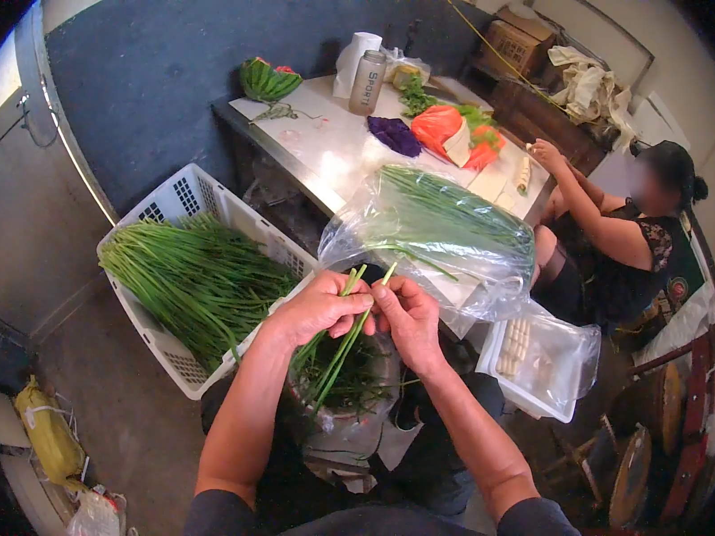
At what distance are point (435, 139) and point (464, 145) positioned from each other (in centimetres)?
9.4

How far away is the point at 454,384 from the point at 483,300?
0.606ft

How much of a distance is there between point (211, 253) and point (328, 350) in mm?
328

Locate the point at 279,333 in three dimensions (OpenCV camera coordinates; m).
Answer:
(-0.085, 0.071, 0.283)

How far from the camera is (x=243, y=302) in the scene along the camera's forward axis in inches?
20.96

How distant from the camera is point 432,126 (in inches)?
24.95

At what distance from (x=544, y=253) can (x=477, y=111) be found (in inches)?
22.46

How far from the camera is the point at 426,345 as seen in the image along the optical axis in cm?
31.6

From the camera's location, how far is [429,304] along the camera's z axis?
1.057 feet

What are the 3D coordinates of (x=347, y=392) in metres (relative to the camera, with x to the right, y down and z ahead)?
(-0.024, 0.305, 0.622)

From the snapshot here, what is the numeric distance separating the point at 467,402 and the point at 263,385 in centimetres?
25.2

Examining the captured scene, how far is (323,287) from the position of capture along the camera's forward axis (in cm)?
31.0

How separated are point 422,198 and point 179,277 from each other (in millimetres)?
518

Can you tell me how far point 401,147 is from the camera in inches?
24.76

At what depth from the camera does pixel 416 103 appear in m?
0.730

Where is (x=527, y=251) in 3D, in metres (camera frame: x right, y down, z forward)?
(0.362, -0.037, 0.503)

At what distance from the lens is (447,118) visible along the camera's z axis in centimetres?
63.8

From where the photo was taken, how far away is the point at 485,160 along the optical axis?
2.213 ft
